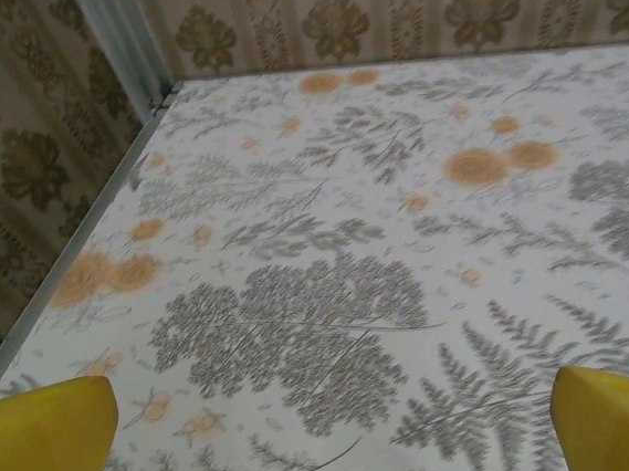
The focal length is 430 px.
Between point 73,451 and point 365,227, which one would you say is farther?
point 365,227

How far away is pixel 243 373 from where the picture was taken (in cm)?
22.5

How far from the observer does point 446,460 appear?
18.2cm

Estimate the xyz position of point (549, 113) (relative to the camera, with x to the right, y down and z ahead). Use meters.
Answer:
(0.181, -0.094, 0.326)

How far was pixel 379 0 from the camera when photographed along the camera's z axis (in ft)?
1.356

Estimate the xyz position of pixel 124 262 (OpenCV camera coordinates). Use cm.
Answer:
(-12.9, 1.8, 29.4)

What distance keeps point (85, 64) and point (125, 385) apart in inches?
13.23

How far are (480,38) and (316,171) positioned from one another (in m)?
0.244

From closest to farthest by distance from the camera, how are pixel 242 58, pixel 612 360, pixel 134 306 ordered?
pixel 612 360
pixel 134 306
pixel 242 58

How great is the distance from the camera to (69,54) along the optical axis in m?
0.402

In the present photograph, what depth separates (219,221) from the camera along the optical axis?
0.306m

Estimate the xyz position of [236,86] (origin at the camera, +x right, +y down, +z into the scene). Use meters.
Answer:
(-0.079, -0.150, 0.434)

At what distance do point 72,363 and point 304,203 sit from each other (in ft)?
0.564

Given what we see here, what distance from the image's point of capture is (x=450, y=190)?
288 mm

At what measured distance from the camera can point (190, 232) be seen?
30.3 cm

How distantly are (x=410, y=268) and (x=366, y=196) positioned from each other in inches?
2.68

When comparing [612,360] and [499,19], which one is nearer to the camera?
[612,360]

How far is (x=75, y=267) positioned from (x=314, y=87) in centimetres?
25.6

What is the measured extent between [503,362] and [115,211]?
0.942 ft

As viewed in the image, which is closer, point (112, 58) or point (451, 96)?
point (451, 96)

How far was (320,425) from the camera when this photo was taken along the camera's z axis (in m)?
0.201

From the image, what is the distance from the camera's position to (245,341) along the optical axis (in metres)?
0.238

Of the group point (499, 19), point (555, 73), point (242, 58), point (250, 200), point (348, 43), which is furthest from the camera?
point (242, 58)
